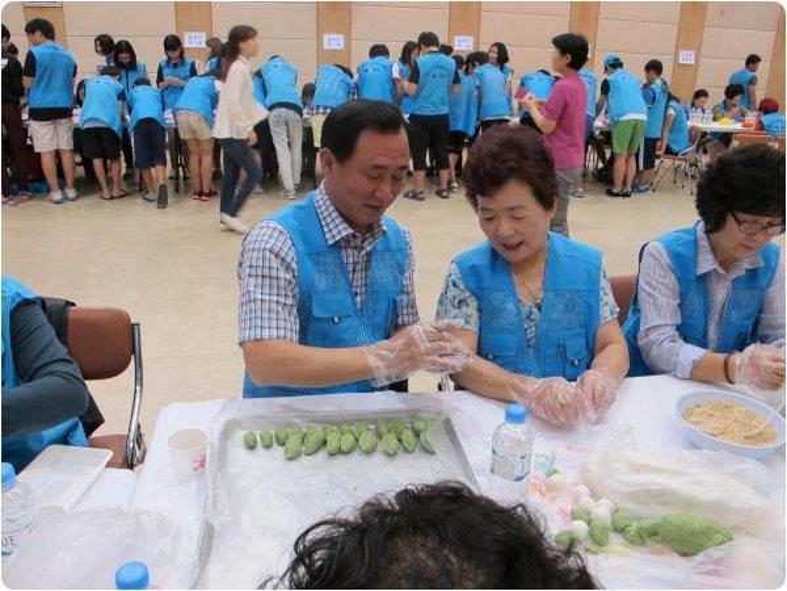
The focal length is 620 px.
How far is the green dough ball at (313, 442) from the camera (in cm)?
132.7
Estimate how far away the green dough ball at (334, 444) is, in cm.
132.7
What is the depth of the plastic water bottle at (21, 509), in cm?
106.4
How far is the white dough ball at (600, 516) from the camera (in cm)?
114.7
